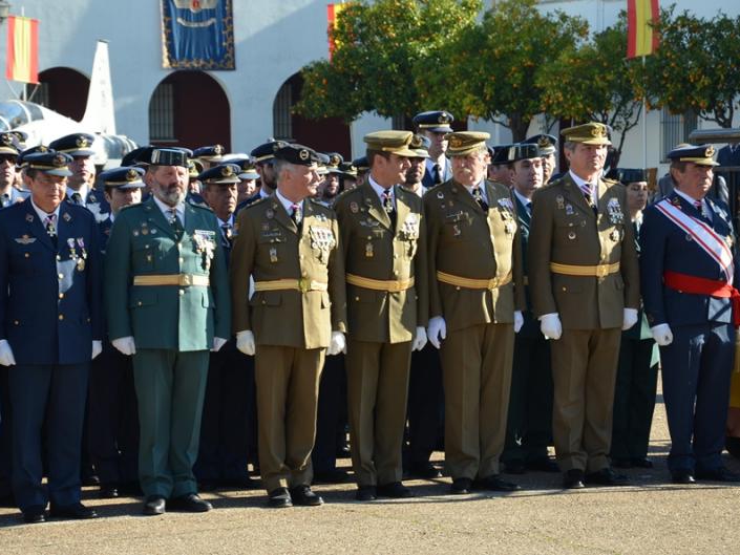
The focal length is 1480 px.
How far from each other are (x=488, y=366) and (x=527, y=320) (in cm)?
80

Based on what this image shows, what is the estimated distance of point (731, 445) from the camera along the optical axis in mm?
9029

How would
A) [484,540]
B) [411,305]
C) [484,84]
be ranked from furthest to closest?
[484,84] > [411,305] > [484,540]

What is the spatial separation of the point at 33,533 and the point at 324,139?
107 ft

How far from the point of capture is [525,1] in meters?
30.1

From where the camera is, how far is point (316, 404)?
7.70 m

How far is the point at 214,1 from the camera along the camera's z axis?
119 feet

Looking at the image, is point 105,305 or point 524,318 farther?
point 524,318

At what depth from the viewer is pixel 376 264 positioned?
305 inches

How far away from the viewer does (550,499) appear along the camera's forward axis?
24.9 ft

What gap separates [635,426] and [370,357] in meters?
1.94

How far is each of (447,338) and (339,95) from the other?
25000 millimetres

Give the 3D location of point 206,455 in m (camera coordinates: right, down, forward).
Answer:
(-0.91, 1.00, 8.27)

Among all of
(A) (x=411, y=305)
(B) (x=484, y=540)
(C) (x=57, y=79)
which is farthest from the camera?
(C) (x=57, y=79)

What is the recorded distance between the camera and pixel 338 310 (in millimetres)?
7667

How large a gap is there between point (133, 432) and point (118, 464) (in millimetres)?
204

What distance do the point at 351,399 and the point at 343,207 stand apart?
102 cm

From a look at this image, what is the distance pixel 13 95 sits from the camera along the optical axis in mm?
34700

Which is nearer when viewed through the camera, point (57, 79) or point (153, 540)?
point (153, 540)

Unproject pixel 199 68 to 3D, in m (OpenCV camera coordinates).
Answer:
(-4.18, -5.14, 36.41)

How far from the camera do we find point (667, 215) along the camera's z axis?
817 centimetres

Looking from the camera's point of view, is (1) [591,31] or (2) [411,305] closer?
(2) [411,305]

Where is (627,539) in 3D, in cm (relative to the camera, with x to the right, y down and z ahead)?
(115, 117, 660)
